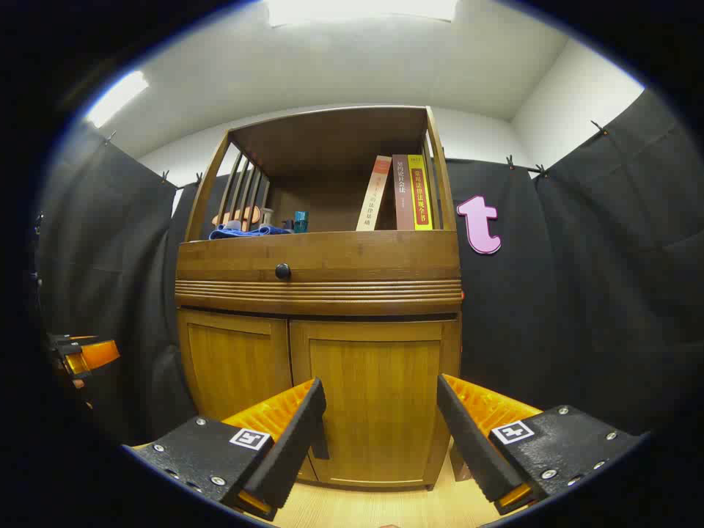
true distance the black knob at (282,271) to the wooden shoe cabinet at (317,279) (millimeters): 57
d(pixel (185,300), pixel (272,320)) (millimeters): 207
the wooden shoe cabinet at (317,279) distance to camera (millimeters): 362
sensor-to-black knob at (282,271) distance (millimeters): 353
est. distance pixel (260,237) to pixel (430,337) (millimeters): 339
